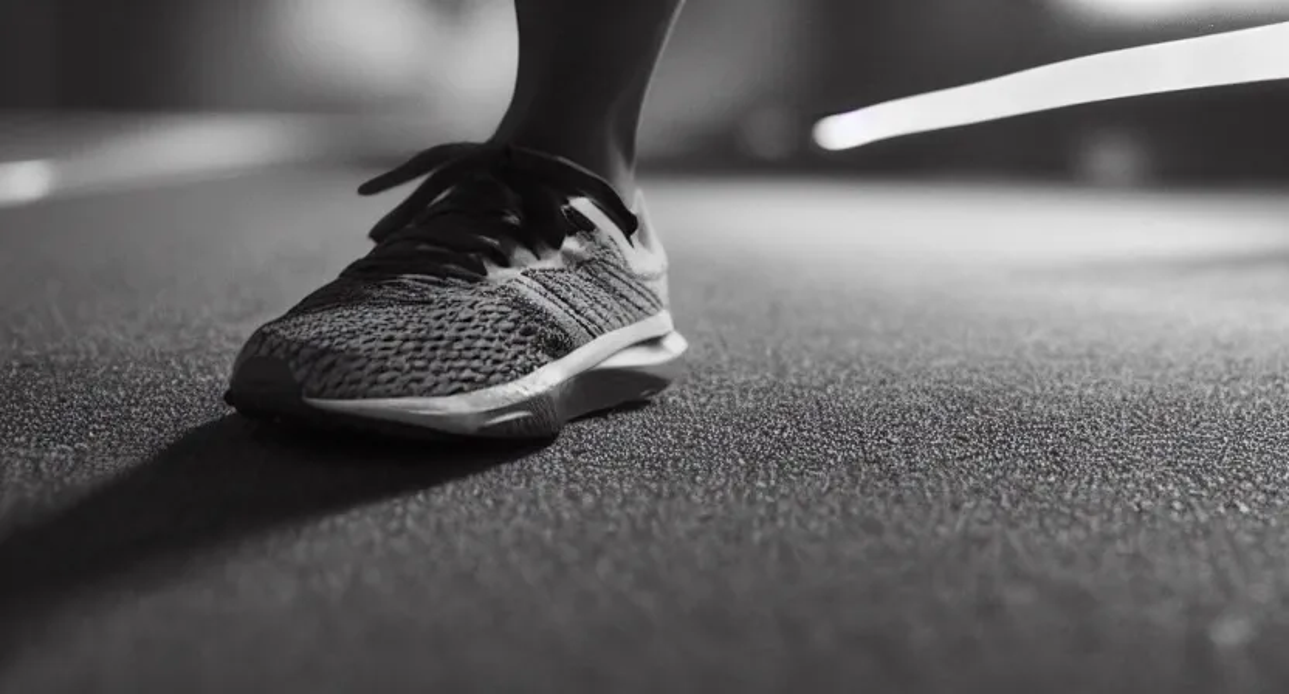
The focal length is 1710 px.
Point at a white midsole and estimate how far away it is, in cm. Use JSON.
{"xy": [518, 386], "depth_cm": 82.6}
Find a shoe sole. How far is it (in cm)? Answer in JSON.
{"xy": [494, 405], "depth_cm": 81.1}
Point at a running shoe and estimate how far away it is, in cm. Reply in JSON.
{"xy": [476, 305], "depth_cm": 83.9}
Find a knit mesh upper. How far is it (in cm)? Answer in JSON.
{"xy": [448, 330], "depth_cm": 81.6}
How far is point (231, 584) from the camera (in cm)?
66.9
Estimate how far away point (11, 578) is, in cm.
67.1
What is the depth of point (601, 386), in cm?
91.1
